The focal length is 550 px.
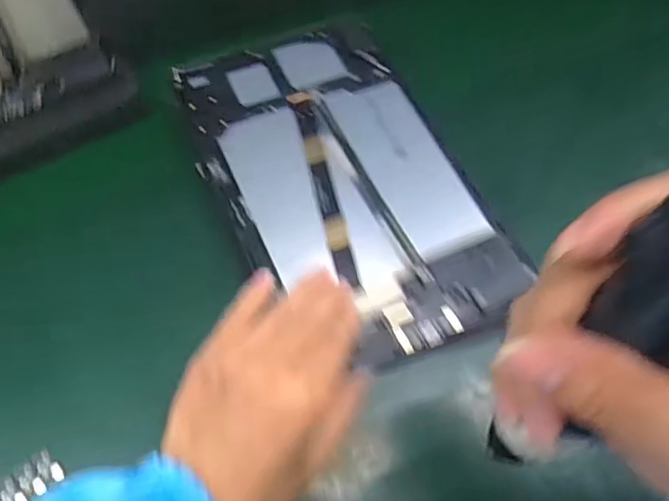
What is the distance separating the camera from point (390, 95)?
38.2 centimetres

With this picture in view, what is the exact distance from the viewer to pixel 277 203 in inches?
13.46

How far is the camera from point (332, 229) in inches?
13.21

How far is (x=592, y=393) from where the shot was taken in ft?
0.489

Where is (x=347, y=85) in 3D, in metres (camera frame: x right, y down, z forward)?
(0.009, -0.115, 0.384)

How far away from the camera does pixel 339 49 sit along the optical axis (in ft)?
1.301

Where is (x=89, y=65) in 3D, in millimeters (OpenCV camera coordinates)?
(-175, -132, 392)

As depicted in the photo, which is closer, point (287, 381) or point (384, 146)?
point (287, 381)

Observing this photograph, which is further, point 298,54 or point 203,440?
point 298,54

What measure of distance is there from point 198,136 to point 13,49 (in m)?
0.157

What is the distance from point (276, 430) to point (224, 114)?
0.220 meters

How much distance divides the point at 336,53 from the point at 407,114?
70 millimetres

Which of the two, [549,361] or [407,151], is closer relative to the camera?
[549,361]

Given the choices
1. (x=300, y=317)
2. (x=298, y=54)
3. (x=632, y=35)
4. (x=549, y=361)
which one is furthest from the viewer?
(x=632, y=35)

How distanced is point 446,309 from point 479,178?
0.399 ft

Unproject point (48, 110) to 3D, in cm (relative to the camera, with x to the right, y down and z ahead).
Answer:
(-19.5, -9.6, 37.7)

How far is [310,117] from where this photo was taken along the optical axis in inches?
14.62

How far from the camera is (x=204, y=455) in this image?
23.9cm

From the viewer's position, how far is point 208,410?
245 millimetres

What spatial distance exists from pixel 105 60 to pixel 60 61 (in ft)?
0.096

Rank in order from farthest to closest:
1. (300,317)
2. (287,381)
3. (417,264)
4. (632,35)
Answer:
(632,35), (417,264), (300,317), (287,381)

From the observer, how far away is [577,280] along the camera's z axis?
16.8cm

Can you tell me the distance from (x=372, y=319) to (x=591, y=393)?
16.9 centimetres
